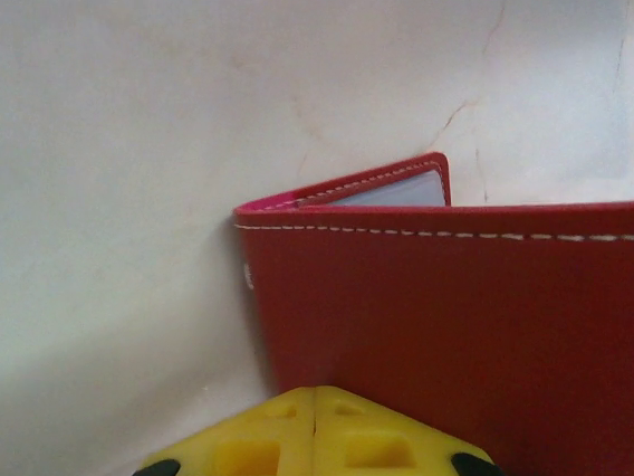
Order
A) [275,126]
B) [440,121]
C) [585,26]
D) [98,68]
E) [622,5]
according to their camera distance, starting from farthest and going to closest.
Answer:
[622,5]
[585,26]
[440,121]
[275,126]
[98,68]

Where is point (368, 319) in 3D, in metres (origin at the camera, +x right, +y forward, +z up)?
(0.009, 0.077, -0.014)

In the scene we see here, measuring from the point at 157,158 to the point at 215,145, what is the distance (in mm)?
14

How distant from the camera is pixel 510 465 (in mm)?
65

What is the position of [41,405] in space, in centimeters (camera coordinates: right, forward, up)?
(-5.4, 8.3, -3.2)

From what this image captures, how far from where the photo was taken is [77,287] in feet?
0.281

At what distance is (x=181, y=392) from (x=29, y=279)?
0.041 meters

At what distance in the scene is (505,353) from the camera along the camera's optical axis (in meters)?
0.061

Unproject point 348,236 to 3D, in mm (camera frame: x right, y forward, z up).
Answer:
(5, 74, 0)

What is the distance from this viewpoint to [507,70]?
0.169 metres

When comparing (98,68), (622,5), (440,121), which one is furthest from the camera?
(622,5)

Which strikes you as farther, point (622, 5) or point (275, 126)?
point (622, 5)

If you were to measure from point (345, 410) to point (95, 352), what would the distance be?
52mm

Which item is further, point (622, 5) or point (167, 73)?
point (622, 5)

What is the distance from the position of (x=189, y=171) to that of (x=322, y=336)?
47 millimetres

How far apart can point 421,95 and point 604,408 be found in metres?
0.110

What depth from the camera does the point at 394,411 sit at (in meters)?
0.077

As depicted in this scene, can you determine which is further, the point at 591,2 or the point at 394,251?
the point at 591,2

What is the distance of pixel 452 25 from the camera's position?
0.148 metres

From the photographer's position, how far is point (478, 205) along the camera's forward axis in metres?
0.164

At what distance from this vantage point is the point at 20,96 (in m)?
0.078

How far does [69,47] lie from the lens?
8.2 centimetres

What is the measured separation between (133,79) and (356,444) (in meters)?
0.082
